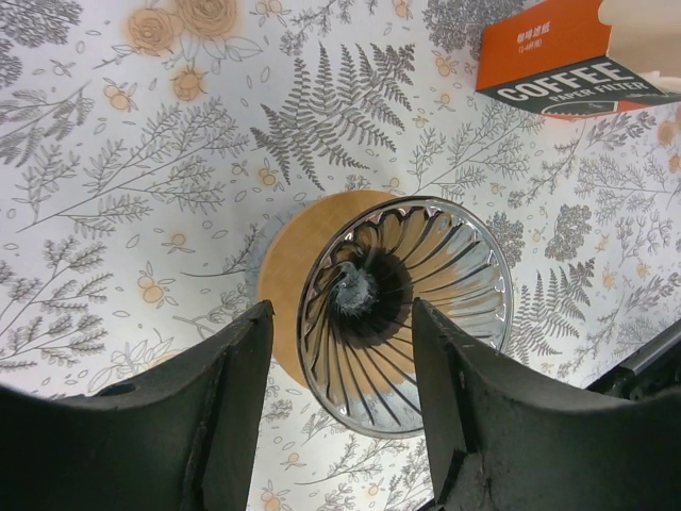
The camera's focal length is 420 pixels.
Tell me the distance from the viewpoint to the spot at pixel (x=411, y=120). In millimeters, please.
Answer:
353 mm
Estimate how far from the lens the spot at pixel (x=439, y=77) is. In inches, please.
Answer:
14.1 in
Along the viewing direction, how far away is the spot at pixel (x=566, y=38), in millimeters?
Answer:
281 mm
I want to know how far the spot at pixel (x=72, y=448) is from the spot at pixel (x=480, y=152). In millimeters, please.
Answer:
388 mm
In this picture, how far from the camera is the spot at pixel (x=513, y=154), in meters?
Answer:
0.397 m
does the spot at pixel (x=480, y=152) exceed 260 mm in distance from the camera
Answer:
yes
